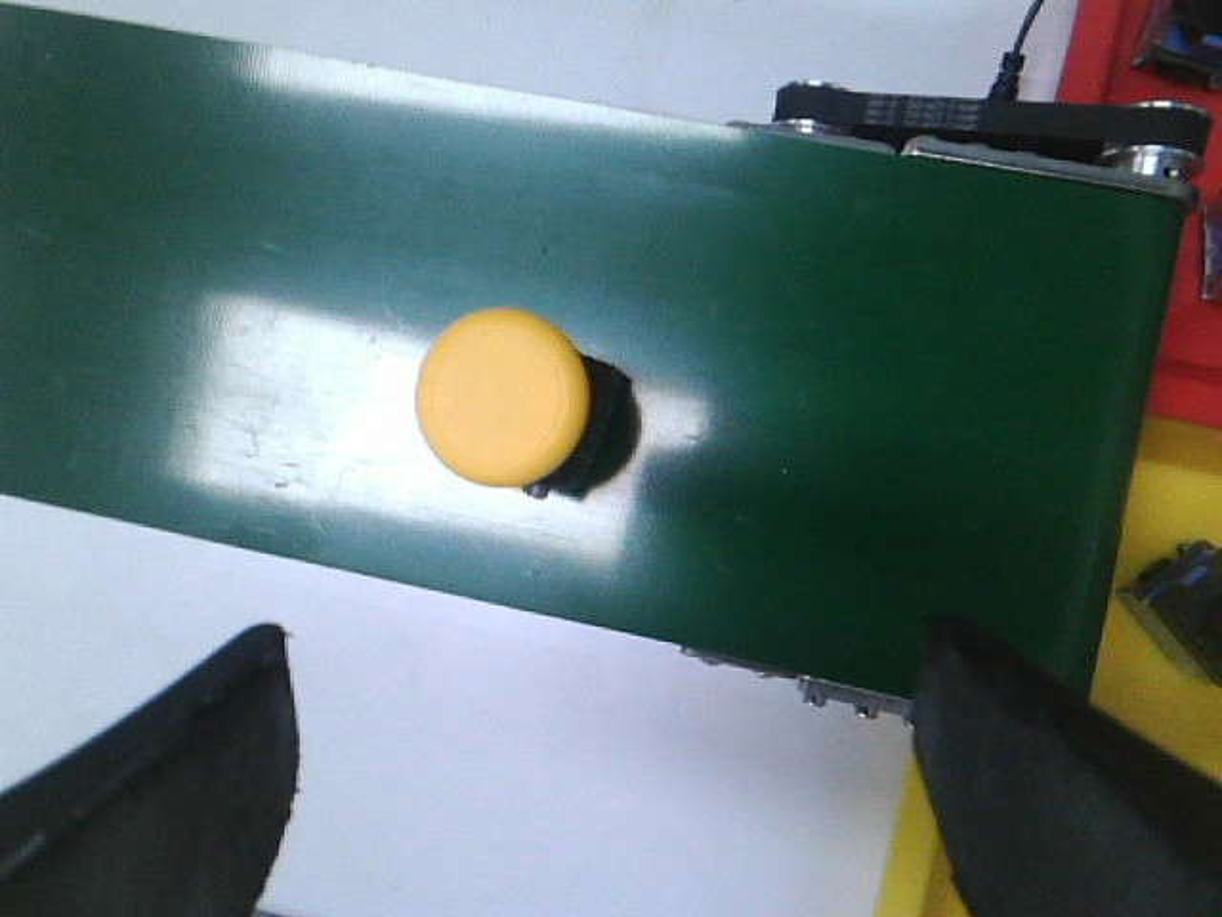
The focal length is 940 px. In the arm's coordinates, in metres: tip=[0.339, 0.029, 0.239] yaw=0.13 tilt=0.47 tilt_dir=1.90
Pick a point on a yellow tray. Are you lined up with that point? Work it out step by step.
Yellow tray: pixel (1173, 707)
Going straight down, the gripper lands at: (680, 601)
Error right in the image ≈ 0.160 m
Error up in the image ≈ -0.043 m
Image right, in the arm's axes = (cos(yaw), sin(yaw)) = (cos(0.13), sin(0.13)) = (0.992, 0.130)
Image up, in the arm's axes = (-sin(yaw), cos(yaw)) = (-0.130, 0.992)
Move = error right × image right + error up × image up = 0.160 × (0.992, 0.130) + (-0.043) × (-0.130, 0.992) = (0.164, -0.022) m
Goal = tip + move = (0.339, 0.029) + (0.164, -0.022) = (0.503, 0.007) m
Length of the move = √(0.164² + (-0.022)²) = 0.165 m
Lined up (within 0.02 m)? 0.165 ≥ 0.02, so no
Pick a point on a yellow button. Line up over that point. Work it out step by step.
Yellow button: pixel (503, 390)
Going straight down, the gripper lands at: (680, 601)
Error right in the image ≈ -0.033 m
Error up in the image ≈ 0.051 m
Image right, in the arm's axes = (cos(yaw), sin(yaw)) = (cos(0.13), sin(0.13)) = (0.992, 0.130)
Image up, in the arm's axes = (-sin(yaw), cos(yaw)) = (-0.130, 0.992)
Move = error right × image right + error up × image up = -0.033 × (0.992, 0.130) + 0.051 × (-0.130, 0.992) = (-0.039, 0.046) m
Goal = tip + move = (0.339, 0.029) + (-0.039, 0.046) = (0.300, 0.075) m
Length of the move = √((-0.039)² + 0.046²) = 0.060 m
Lined up already (within 0.02 m)? 0.060 ≥ 0.02, so no
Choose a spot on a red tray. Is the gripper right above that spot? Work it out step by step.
Red tray: pixel (1096, 75)
Going straight down, the gripper lands at: (680, 601)
Error right in the image ≈ 0.132 m
Error up in the image ≈ 0.157 m
Image right, in the arm's axes = (cos(yaw), sin(yaw)) = (cos(0.13), sin(0.13)) = (0.992, 0.130)
Image up, in the arm's axes = (-sin(yaw), cos(yaw)) = (-0.130, 0.992)
Move = error right × image right + error up × image up = 0.132 × (0.992, 0.130) + 0.157 × (-0.130, 0.992) = (0.111, 0.173) m
Goal = tip + move = (0.339, 0.029) + (0.111, 0.173) = (0.450, 0.202) m
Length of the move = √(0.111² + 0.173²) = 0.206 m
Lined up (within 0.02 m)? 0.206 ≥ 0.02, so no
